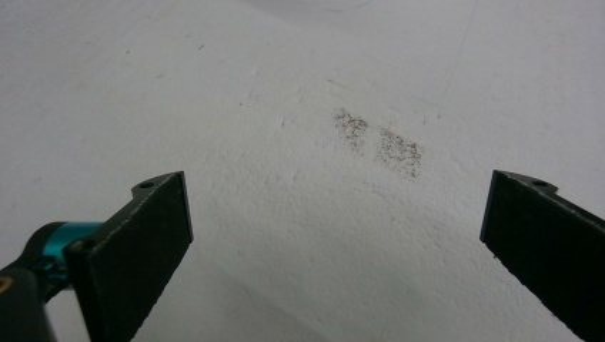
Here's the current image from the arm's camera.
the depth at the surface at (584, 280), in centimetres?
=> approximately 6.3cm
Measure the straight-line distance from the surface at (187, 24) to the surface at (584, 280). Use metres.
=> approximately 0.230m
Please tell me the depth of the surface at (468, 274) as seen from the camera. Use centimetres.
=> approximately 13.1cm
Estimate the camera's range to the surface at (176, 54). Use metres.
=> approximately 0.191m
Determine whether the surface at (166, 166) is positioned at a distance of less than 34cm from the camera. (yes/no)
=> yes
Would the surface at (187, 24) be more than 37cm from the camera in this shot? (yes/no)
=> no
